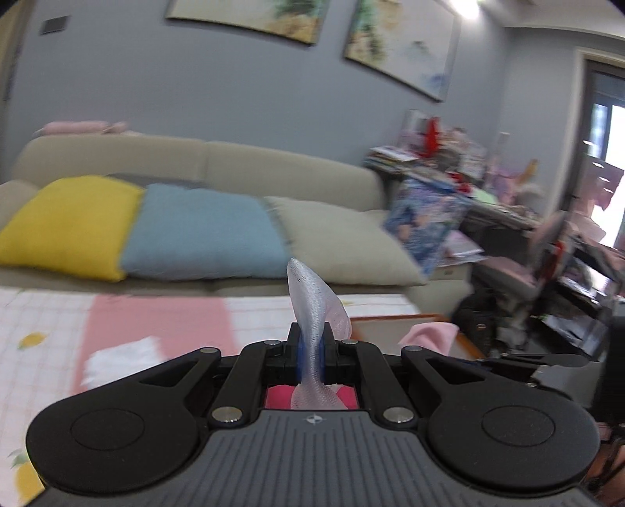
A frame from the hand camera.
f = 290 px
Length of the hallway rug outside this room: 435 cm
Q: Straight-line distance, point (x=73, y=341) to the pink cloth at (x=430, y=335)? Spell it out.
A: Twenty-one inches
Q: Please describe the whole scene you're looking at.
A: You are looking at a living space with grey-blue walls and a light-coloured sofa against one of them. A black gripper in the foreground holds a thin, translucent whitish item above a surface with a checked cover. To the right there is a cluttered area with a desk, and light comes in through a window.
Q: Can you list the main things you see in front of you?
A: I see a sofa with cushions, two wall pictures, a cluttered desk, a checked cover with a pink stripe, some cloths and a black gripper holding a translucent item.
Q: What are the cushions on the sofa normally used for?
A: Leaning on for comfort
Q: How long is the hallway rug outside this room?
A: The hallway rug is 435 cm long.
